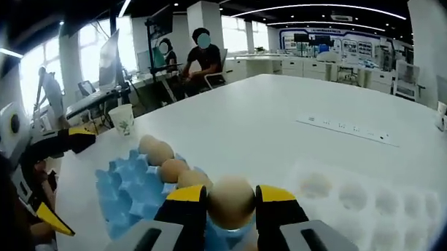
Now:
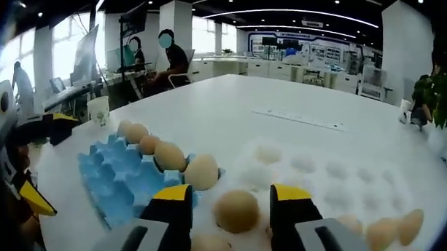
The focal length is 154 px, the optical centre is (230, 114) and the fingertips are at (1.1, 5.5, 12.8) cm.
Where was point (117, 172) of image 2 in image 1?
[134, 202]
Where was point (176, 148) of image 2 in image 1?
[201, 173]
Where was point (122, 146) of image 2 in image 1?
[143, 166]
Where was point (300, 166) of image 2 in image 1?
[348, 198]
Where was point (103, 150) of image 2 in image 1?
[123, 168]
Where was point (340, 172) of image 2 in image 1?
[389, 202]
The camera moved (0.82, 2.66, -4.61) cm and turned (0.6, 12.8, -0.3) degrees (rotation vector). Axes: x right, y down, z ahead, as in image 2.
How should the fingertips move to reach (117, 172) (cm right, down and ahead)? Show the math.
Same point in image 1: (134, 202)
Lens distortion: too large to triangulate
Estimated depth ≈ 14.4 cm
Right of the camera ≈ -14.1 cm
Down from the camera ≈ 7.2 cm
Offset = (right, down, depth) − fingertips = (-14.1, 7.2, 14.4) − (1.1, 5.5, 12.8) = (-15.2, 1.7, 1.6) cm
If I closed now, would that point be between the fingertips? no
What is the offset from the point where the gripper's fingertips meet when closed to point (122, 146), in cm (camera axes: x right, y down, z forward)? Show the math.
Same point in image 1: (143, 166)
Lens distortion: too large to triangulate
Estimated depth ≈ 21.4 cm
Right of the camera ≈ -18.8 cm
Down from the camera ≈ 5.5 cm
Offset = (right, down, depth) − fingertips = (-18.8, 5.5, 21.4) − (1.1, 5.5, 12.8) = (-19.9, 0.0, 8.6) cm
If I closed now, would that point be between the fingertips? no
